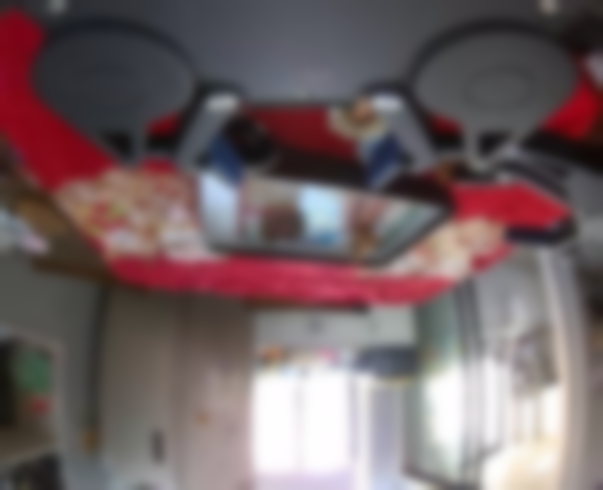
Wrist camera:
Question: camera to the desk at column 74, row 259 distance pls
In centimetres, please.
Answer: 60.1 cm

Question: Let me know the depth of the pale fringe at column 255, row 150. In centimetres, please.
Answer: 26.3 cm

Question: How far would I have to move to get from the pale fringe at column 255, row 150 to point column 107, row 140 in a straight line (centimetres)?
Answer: 20.8 cm

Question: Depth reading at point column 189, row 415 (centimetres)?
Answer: 123.6 cm

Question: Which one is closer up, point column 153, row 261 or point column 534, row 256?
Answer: Point column 153, row 261

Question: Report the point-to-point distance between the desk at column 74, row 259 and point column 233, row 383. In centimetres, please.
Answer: 107.6 cm

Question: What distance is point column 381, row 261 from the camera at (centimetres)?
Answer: 51.6 cm

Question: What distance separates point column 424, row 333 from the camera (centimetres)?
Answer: 226.2 cm

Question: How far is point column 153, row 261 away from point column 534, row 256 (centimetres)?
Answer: 357.5 cm

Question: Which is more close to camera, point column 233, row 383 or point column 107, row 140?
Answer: Point column 107, row 140

